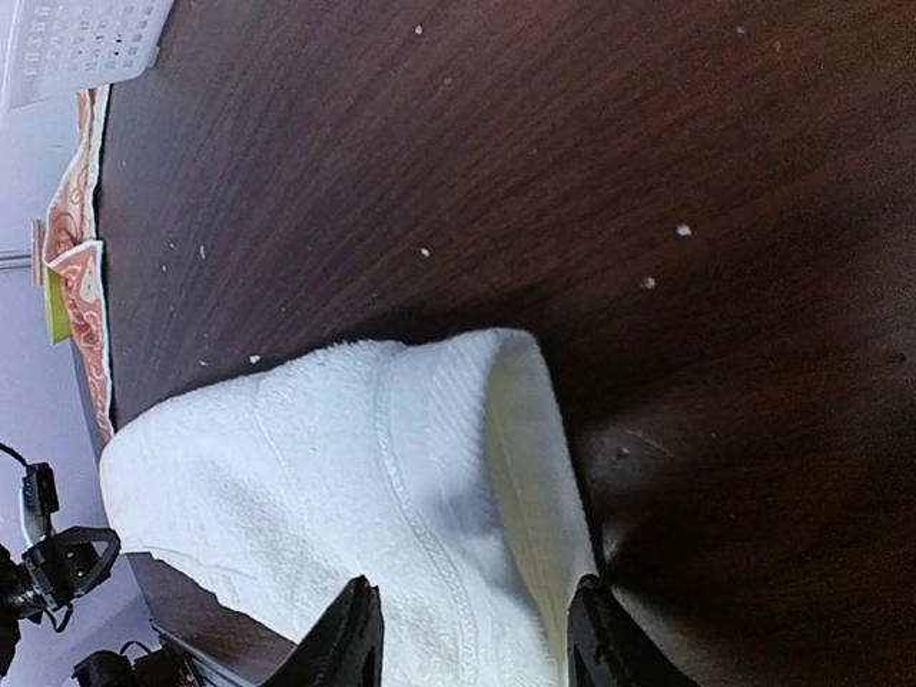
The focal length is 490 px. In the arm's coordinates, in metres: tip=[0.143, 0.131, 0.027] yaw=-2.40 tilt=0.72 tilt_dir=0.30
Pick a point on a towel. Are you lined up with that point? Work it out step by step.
Towel: at (402, 465)
Where the gripper would land, going straight down: (498, 580)
Error right in the image ≈ -0.023 m
Error up in the image ≈ 0.025 m
Image right, in the arm's axes = (cos(yaw), sin(yaw)) = (cos(-2.40), sin(-2.40)) = (-0.737, -0.675)
Image up, in the arm's axes = (-sin(yaw), cos(yaw)) = (0.675, -0.737)
Move = error right × image right + error up × image up = -0.023 × (-0.737, -0.675) + 0.025 × (0.675, -0.737) = (0.034, -0.003) m
Target = tip + move = (0.143, 0.131) + (0.034, -0.003) = (0.177, 0.128) m
Distance to move = √(0.034² + (-0.003)²) = 0.034 m
Lined up (within 0.02 m)? 0.034 ≥ 0.02, so no
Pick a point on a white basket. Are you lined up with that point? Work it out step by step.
White basket: at (119, 39)
Where the gripper would land, going straight down: (498, 580)
Error right in the image ≈ -0.260 m
Error up in the image ≈ 0.233 m
Image right, in the arm's axes = (cos(yaw), sin(yaw)) = (cos(-2.40), sin(-2.40)) = (-0.737, -0.675)
Image up, in the arm's axes = (-sin(yaw), cos(yaw)) = (0.675, -0.737)
Move = error right × image right + error up × image up = -0.260 × (-0.737, -0.675) + 0.233 × (0.675, -0.737) = (0.349, 0.004) m
Target = tip + move = (0.143, 0.131) + (0.349, 0.004) = (0.492, 0.135) m
Distance to move = √(0.349² + 0.004²) = 0.349 m
Lined up (within 0.02 m)? 0.349 ≥ 0.02, so no
